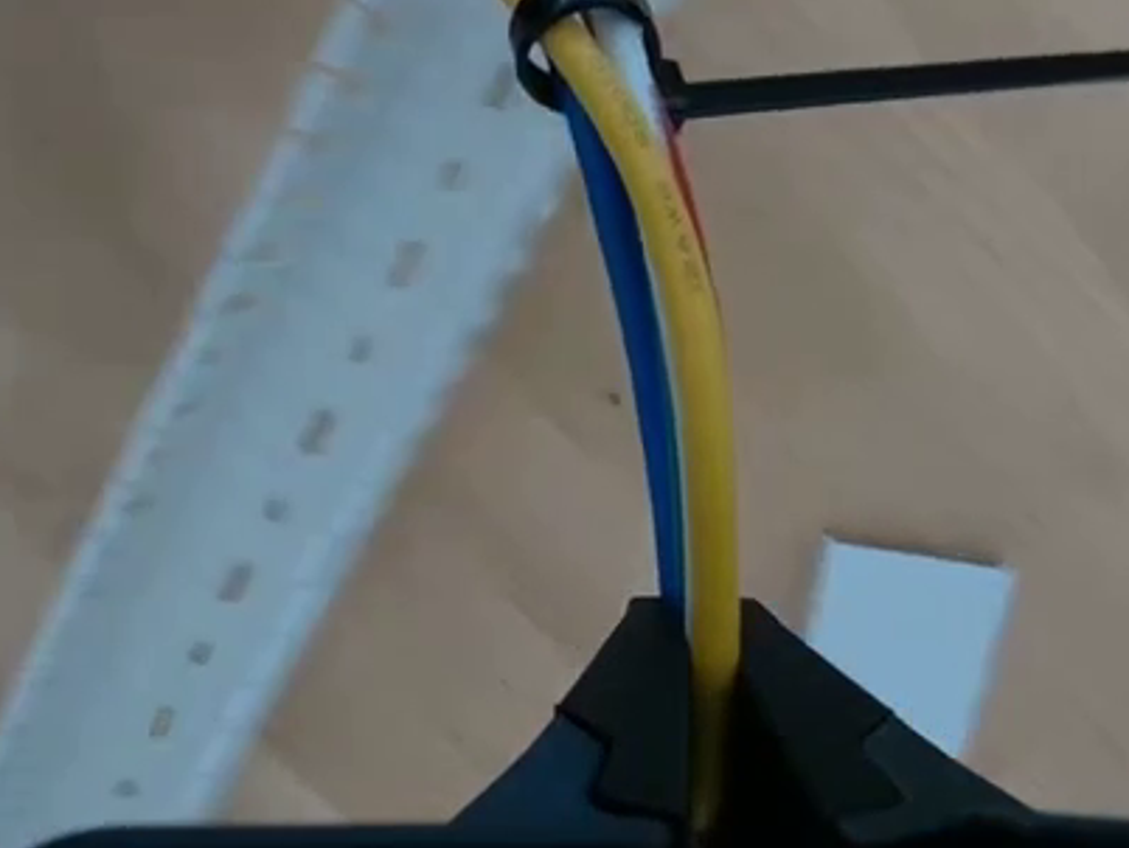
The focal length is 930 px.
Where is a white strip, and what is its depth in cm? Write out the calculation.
Location: (408, 192)
Edge pixels: (124, 452), (349, 560)
Apparent size = √((349 − 124)² + (560 − 452)²) = 250 px
Real size ≈ 6.6 cm
Depth = focal length × real size ÷ apparent size = 930 × 6.6 ÷ 250 = 24.6 cm
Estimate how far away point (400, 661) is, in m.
0.255
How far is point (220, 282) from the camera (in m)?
0.236
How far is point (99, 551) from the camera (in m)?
0.252
